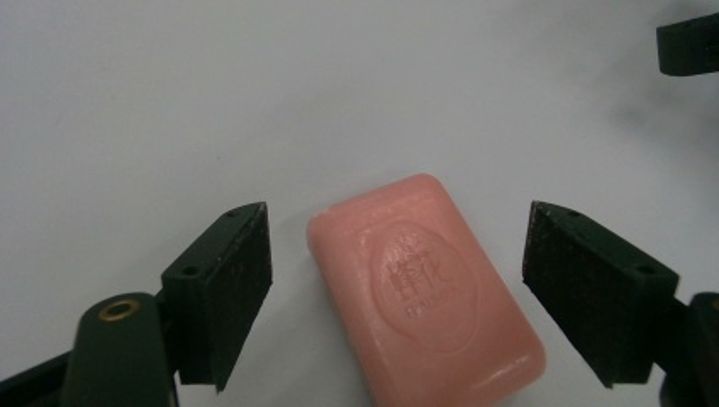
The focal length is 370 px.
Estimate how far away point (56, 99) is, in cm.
17.9
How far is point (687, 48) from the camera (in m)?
0.160
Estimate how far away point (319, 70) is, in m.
0.193
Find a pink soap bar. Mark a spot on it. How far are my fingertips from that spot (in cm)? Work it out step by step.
Where the fingertips would meet: at (391, 228), depth ≈ 11.4 cm
Pink soap bar: at (424, 287), depth ≈ 11.3 cm
Ahead = object depth - fingertip depth = 11.3 - 11.4 = -0.1 cm
Right of the fingertips ≈ 1.0 cm
Down from the fingertips ≈ 1.8 cm
Distance = √(ahead² + right² + down²) = √((-0.1)² + 1.0² + 1.8²) = 2.1 cm
